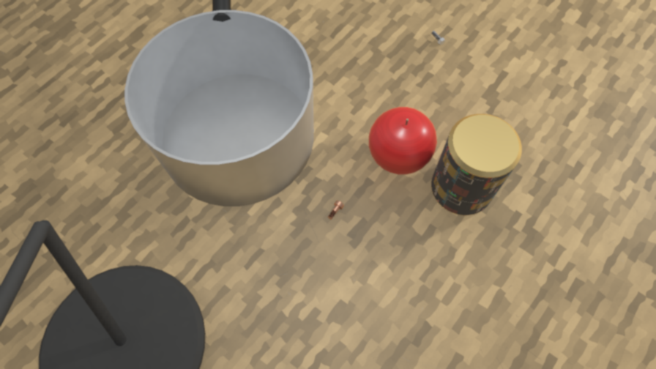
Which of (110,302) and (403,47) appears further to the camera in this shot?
(403,47)

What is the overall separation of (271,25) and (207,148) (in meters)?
0.169

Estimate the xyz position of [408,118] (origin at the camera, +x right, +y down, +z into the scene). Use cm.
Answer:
(9.0, -7.4, 57.3)

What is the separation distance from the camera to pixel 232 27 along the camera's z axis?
23.94 inches

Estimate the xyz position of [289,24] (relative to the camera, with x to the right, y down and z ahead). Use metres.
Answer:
(-0.055, -0.227, 0.727)

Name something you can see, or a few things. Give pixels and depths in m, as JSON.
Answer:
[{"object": "pot", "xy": [225, 105], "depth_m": 0.665}, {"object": "bolt", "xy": [336, 209], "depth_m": 0.597}, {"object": "can", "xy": [475, 163], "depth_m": 0.506}]

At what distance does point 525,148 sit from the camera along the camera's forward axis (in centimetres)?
63.7

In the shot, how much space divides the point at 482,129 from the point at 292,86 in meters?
0.257

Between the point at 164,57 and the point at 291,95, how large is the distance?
6.42 inches

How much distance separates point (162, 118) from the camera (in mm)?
642

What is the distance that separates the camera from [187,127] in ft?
2.137

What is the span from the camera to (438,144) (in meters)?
0.641

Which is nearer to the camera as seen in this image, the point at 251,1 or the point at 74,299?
the point at 74,299

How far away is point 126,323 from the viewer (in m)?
0.535

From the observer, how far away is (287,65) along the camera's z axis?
63.1cm

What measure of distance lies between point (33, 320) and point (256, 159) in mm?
305

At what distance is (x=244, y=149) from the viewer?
2.089 ft

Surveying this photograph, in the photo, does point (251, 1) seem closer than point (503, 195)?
No
